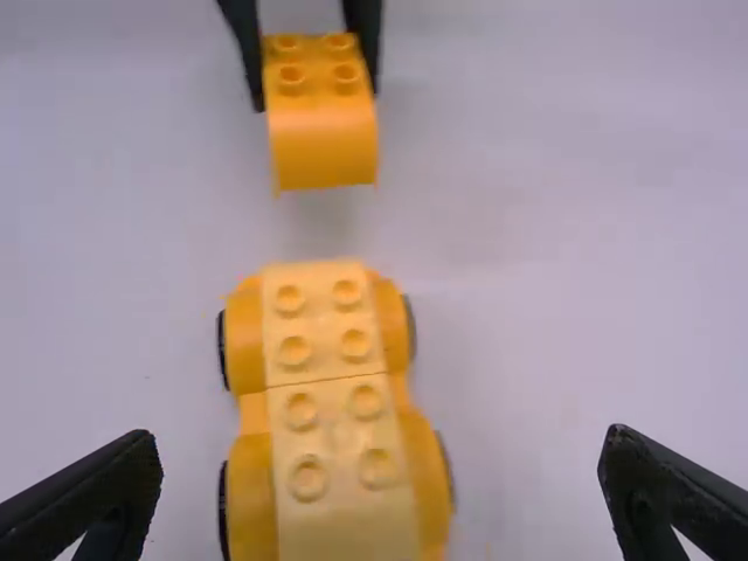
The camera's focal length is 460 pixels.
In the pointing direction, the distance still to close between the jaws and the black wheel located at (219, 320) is 5.5 cm.
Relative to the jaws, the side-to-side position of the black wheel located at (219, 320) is 5.0 cm left.
